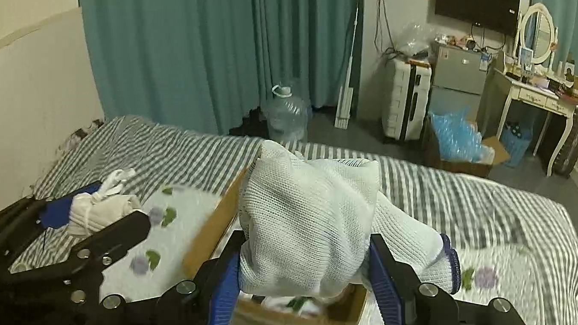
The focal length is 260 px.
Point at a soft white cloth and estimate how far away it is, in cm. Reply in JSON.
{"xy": [308, 218], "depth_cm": 9.7}
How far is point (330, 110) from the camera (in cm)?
239.7
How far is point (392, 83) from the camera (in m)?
1.66
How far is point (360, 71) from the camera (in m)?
2.05
